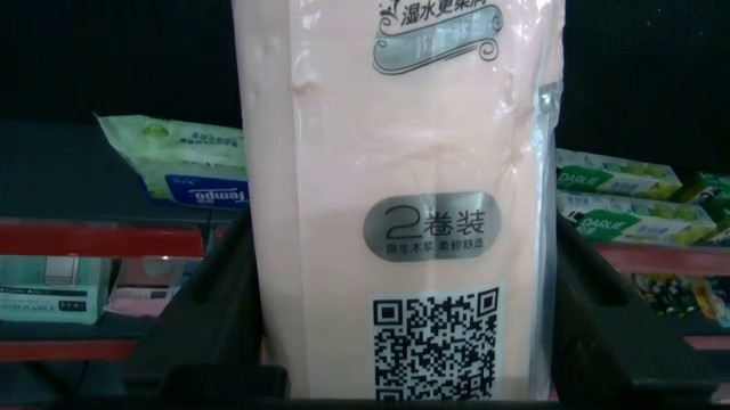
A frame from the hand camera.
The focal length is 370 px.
- Find which of the surface at (219, 171) and the pale pink plastic-wrapped tissue-roll pack @ (398, 148) lies farther from the camera.
- The surface at (219, 171)
- Work out how far the surface at (350, 89) is from the camera's viewpoint.
- 7.0 centimetres
- Out of the surface at (189, 133) and the surface at (199, 361), which one is the farther away?
- The surface at (189, 133)
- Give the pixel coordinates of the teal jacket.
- Teal jacket not visible
